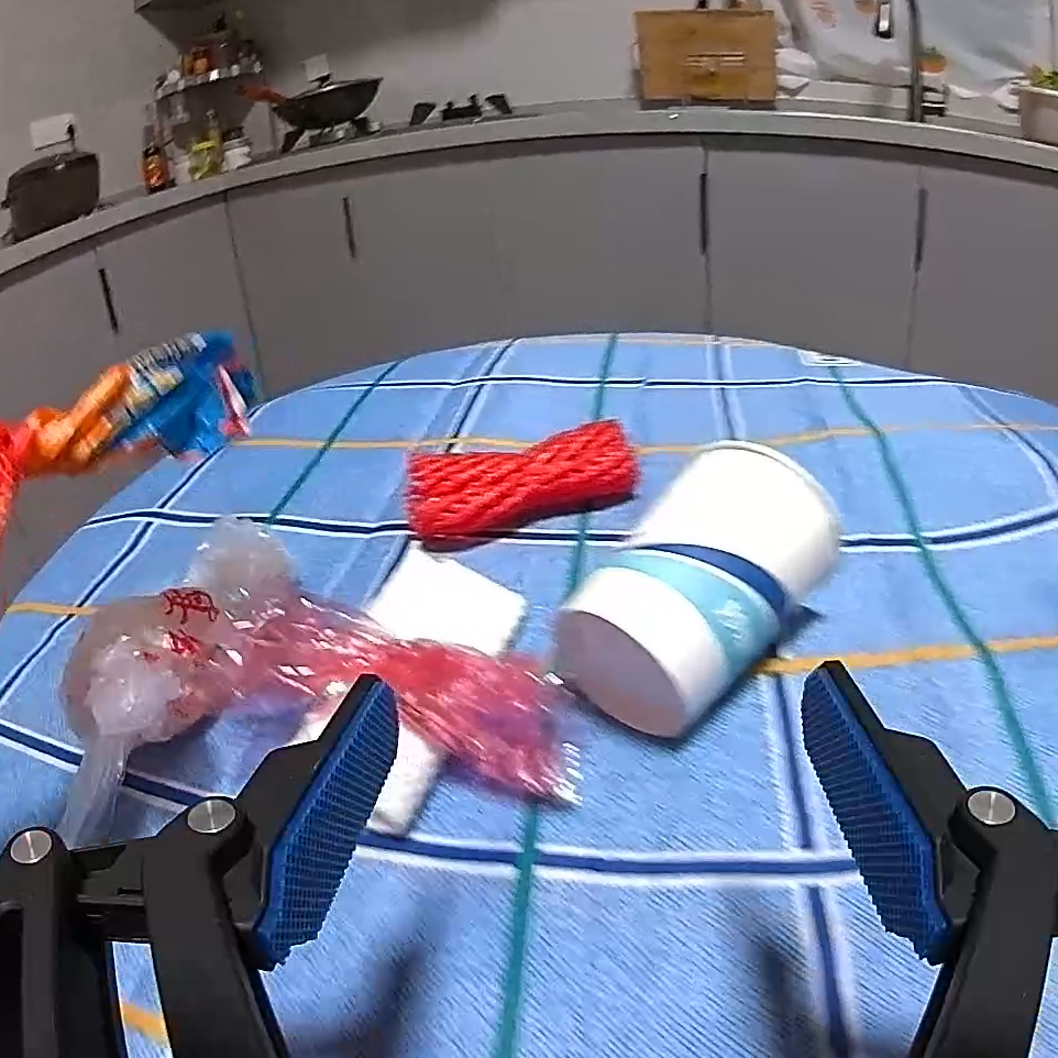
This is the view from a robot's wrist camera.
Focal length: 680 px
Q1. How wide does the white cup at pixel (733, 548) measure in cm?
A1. 5.5 cm

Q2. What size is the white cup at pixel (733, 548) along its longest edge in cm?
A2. 10.4 cm

